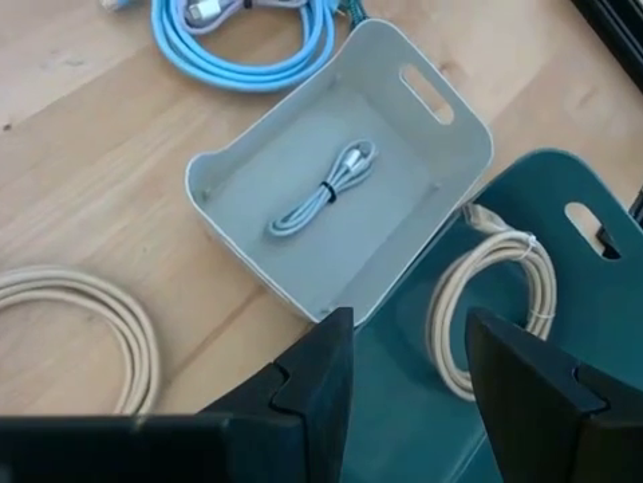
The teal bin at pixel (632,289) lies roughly 30.7 cm from the fingertips.
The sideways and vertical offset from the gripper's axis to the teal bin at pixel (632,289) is 19.9 cm right and 9.3 cm down.
